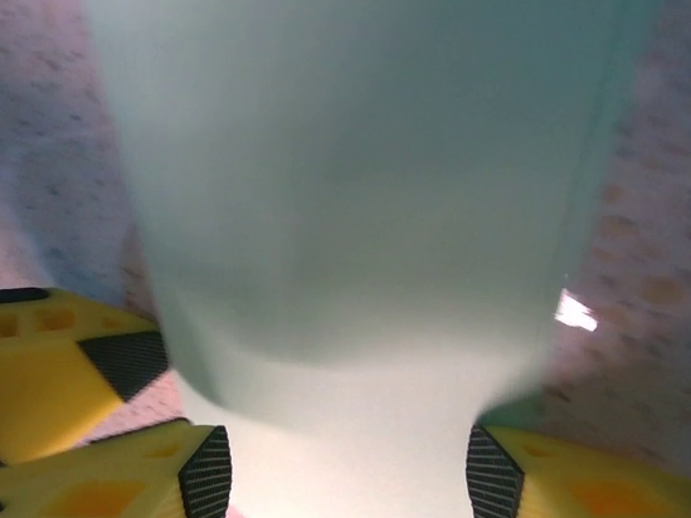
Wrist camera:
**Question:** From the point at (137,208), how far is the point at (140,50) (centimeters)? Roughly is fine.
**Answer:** Close to 4 cm.

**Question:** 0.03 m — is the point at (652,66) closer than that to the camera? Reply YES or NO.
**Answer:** NO

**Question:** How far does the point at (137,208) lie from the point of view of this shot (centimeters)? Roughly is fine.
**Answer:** Roughly 12 cm from the viewpoint.

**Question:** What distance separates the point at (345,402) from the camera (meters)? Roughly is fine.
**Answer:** Its depth is about 0.11 m.

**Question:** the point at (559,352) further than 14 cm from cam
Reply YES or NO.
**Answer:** NO

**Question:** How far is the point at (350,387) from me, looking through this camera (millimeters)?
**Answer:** 107 mm, roughly.

